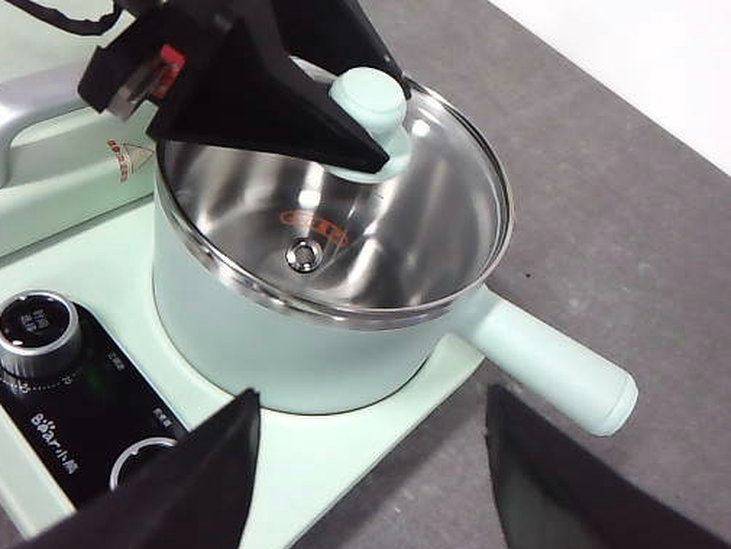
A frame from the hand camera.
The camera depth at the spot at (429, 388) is 13.3 inches.
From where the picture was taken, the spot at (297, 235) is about 13.1 inches away.
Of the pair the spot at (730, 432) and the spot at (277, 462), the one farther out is the spot at (730, 432).
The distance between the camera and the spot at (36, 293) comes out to 11.2 inches.
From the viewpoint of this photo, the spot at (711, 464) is 16.9 inches away.
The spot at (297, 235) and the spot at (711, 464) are 12.3 inches apart.
